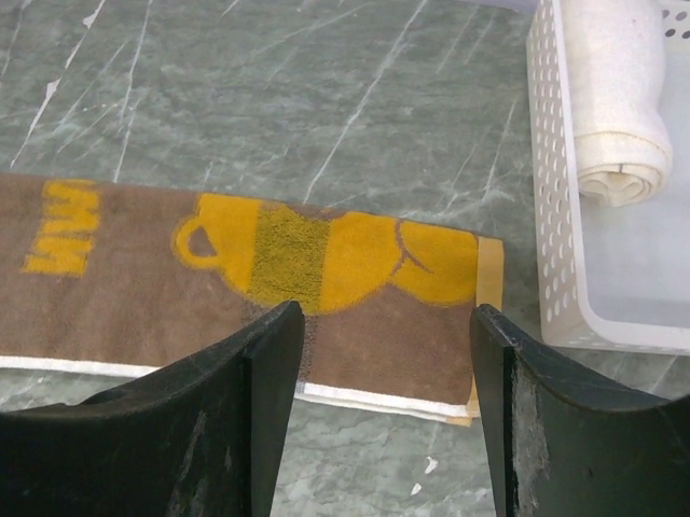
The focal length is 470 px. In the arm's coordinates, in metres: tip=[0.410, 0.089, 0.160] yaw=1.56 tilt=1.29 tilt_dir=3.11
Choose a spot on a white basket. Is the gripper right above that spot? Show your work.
White basket: pixel (554, 215)
Spot straight below the gripper: (380, 386)
Error right in the picture ≈ 0.104 m
Error up in the picture ≈ 0.098 m
Picture right, in the arm's axes = (cos(yaw), sin(yaw)) = (cos(1.56), sin(1.56)) = (0.011, 1.000)
Picture up, in the arm's axes = (-sin(yaw), cos(yaw)) = (-1.000, 0.011)
Move = error right × picture right + error up × picture up = 0.104 × (0.011, 1.000) + 0.098 × (-1.000, 0.011) = (-0.097, 0.105) m
Goal = tip + move = (0.410, 0.089) + (-0.097, 0.105) = (0.313, 0.194) m
Length of the move = √((-0.097)² + 0.105²) = 0.143 m
Lined up (within 0.02 m)? 0.143 ≥ 0.02, so no
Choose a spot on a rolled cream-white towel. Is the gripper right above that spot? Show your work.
Rolled cream-white towel: pixel (611, 97)
Spot straight below the gripper: (380, 386)
Error right in the picture ≈ 0.144 m
Error up in the picture ≈ 0.175 m
Picture right, in the arm's axes = (cos(yaw), sin(yaw)) = (cos(1.56), sin(1.56)) = (0.011, 1.000)
Picture up, in the arm's axes = (-sin(yaw), cos(yaw)) = (-1.000, 0.011)
Move = error right × picture right + error up × picture up = 0.144 × (0.011, 1.000) + 0.175 × (-1.000, 0.011) = (-0.173, 0.146) m
Goal = tip + move = (0.410, 0.089) + (-0.173, 0.146) = (0.237, 0.235) m
Length of the move = √((-0.173)² + 0.146²) = 0.226 m
Lined up (within 0.02 m)? 0.226 ≥ 0.02, so no
